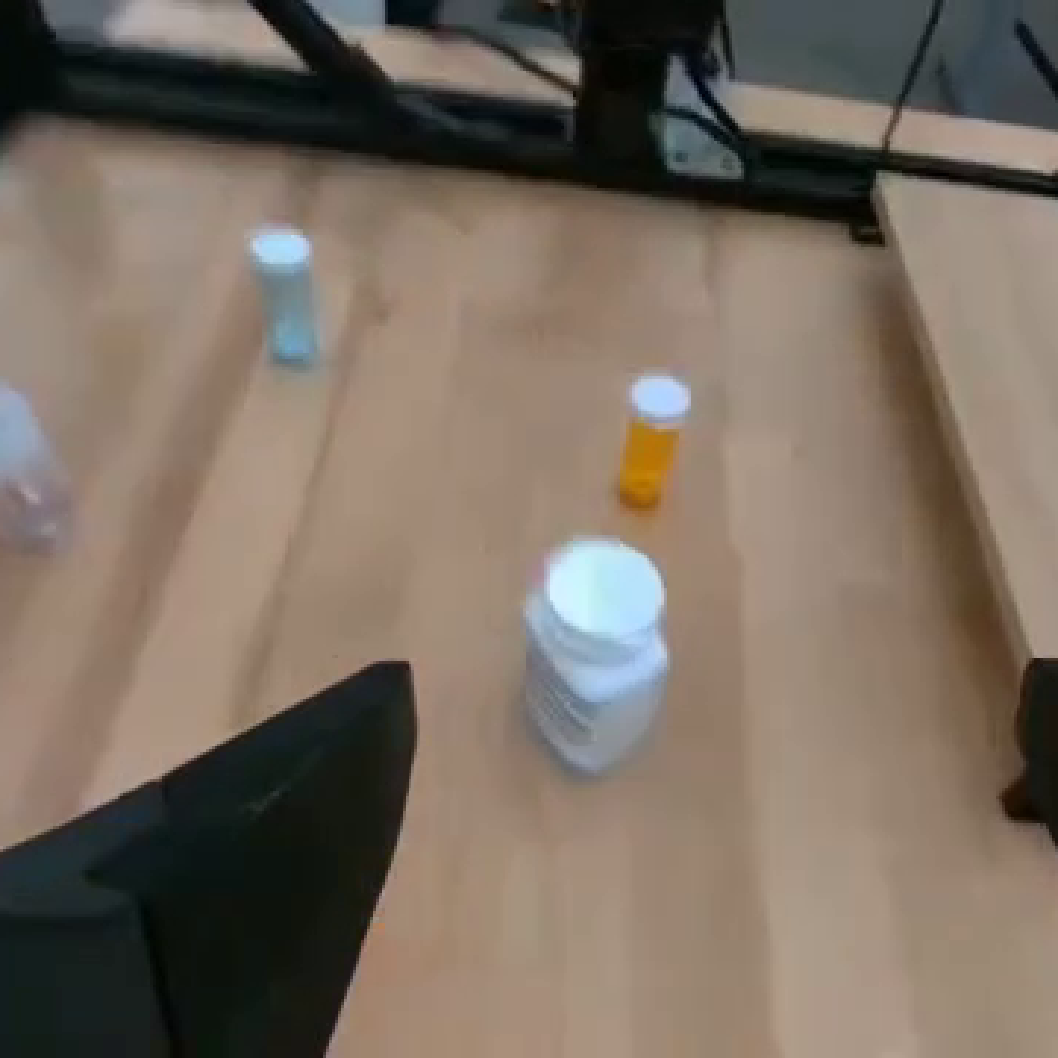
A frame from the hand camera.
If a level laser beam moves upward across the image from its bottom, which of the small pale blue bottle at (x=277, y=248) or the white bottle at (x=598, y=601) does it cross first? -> The white bottle
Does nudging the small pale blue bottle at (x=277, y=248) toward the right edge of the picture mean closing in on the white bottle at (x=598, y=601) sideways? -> Yes
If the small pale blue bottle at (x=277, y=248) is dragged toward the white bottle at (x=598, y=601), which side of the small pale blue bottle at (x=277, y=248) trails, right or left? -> Left
